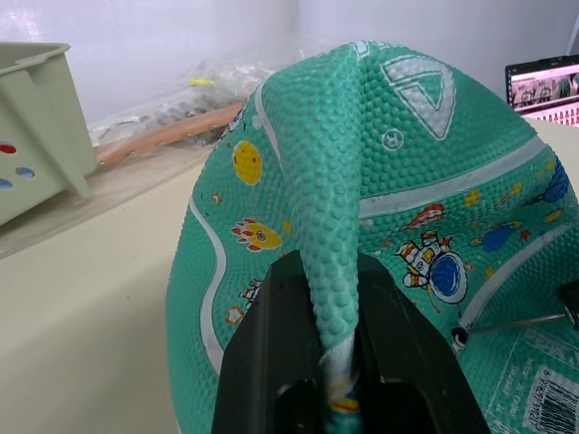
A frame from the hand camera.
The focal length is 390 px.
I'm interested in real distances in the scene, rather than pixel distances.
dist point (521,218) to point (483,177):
3.6 centimeters
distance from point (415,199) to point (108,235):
25.7 centimeters
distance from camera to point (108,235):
29.9 centimeters
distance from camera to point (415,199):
11.1 centimeters
